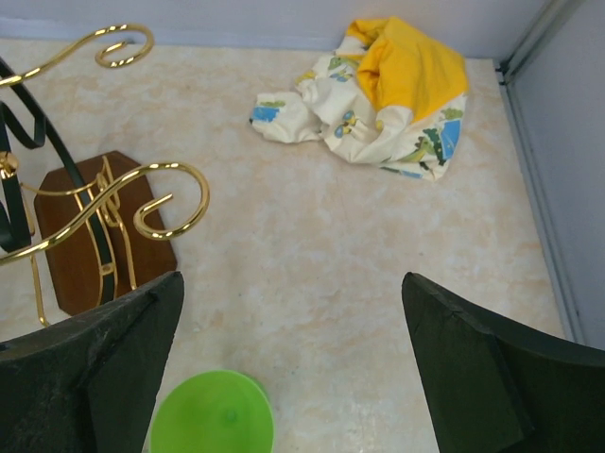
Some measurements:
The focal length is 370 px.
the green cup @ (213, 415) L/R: left
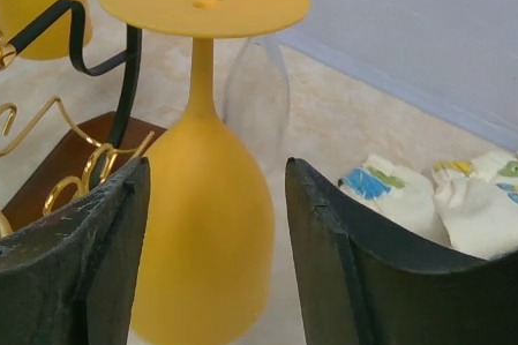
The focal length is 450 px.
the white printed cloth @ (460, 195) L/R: right
